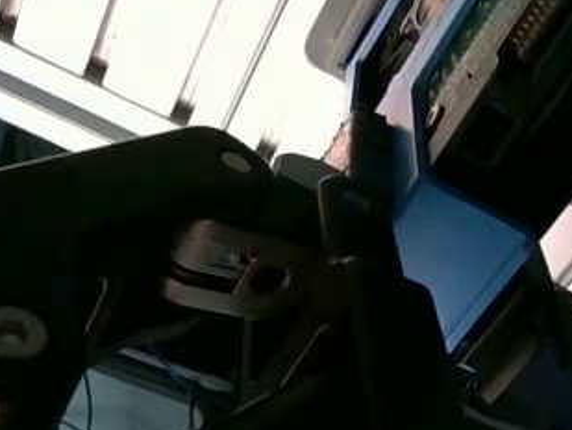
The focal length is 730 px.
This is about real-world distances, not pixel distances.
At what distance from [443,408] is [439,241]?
0.163ft

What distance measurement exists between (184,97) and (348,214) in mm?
233

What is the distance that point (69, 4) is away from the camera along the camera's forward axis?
315mm

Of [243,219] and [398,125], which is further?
[398,125]

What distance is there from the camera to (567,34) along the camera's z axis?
0.105 metres

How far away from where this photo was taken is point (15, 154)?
112.1 centimetres

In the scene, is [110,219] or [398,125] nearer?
[110,219]

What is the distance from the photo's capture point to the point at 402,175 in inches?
5.02

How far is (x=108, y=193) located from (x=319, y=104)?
233 mm

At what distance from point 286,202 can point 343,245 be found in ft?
0.053

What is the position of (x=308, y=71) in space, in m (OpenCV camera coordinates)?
(0.010, -0.061, 0.315)

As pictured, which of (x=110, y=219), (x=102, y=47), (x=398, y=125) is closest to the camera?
(x=110, y=219)

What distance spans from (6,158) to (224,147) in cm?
106.4

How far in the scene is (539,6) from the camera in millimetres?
108

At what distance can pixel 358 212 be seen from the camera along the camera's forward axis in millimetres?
111

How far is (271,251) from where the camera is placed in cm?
10.8

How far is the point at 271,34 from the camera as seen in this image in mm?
310

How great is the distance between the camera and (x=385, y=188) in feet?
0.422

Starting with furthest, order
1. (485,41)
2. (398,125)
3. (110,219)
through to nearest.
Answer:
(398,125), (485,41), (110,219)

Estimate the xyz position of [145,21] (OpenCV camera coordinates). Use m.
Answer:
(-0.057, -0.080, 0.315)

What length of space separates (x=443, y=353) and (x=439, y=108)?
59 millimetres

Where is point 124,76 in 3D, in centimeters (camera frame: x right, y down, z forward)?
(-6.8, -5.9, 32.8)
